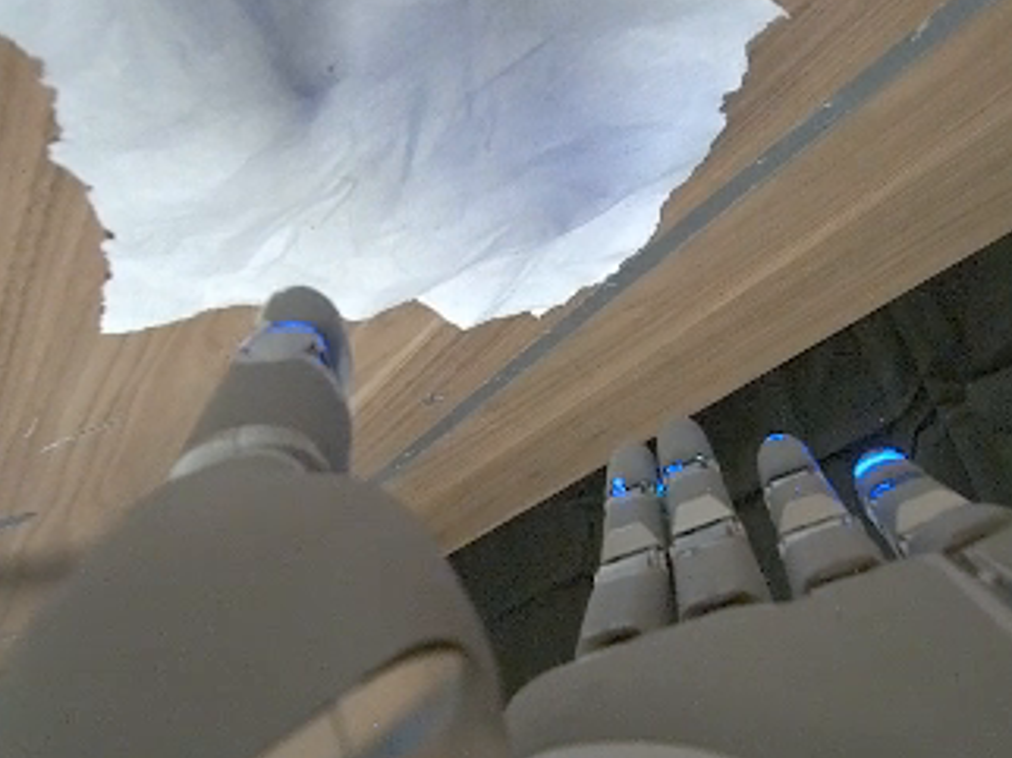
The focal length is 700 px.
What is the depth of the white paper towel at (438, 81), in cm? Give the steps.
Actual span ≈ 19.9 cm
Endpoints: (45, 81), (740, 81)
Span in the image = 740 − 45 = 695 px
Distance = focal length × actual span / span in the image = 700 × 19.9 / 695 = 20.0 cm
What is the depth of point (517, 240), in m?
0.276
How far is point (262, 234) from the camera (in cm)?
23.0
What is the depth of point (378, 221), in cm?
24.3
